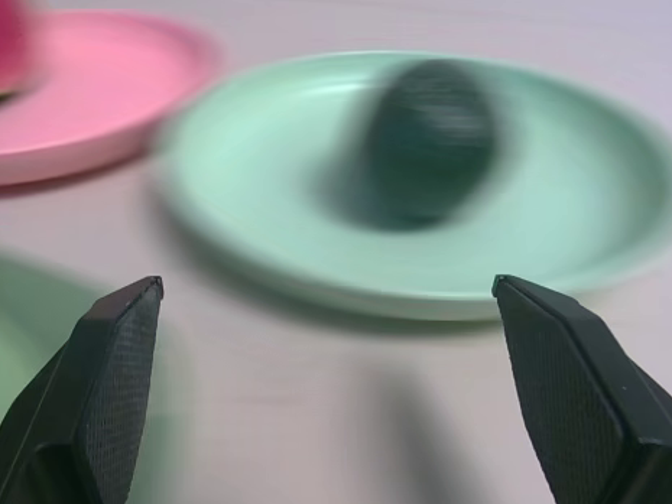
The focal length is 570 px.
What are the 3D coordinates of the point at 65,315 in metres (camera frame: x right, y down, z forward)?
(-0.086, 0.020, 0.174)

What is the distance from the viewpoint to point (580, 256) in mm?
209

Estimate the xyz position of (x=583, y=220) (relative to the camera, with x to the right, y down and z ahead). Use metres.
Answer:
(0.094, -0.012, 0.226)

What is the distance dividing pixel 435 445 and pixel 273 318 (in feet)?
0.204

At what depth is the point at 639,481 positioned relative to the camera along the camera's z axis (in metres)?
0.078

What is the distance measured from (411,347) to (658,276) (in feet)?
0.316

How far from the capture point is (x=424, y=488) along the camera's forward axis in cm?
14.2

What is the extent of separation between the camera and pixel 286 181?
23.4 centimetres

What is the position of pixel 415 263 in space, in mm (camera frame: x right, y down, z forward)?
(27, 4, 198)

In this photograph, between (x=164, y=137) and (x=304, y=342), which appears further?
(x=164, y=137)

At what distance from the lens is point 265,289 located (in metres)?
0.191

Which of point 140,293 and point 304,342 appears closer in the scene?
point 140,293

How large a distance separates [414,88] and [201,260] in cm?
9.4

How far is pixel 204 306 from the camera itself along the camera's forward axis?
7.14 inches

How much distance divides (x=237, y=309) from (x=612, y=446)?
0.403 ft

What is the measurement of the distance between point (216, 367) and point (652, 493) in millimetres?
115

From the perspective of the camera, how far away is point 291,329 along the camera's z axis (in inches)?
6.97

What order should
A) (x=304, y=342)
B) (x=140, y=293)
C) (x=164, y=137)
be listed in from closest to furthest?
(x=140, y=293) → (x=304, y=342) → (x=164, y=137)

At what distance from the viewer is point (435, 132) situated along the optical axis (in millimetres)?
190

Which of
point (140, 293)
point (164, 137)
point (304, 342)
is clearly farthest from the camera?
point (164, 137)

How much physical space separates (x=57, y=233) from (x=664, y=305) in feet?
0.698

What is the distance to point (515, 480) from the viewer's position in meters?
0.145

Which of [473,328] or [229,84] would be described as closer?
[473,328]
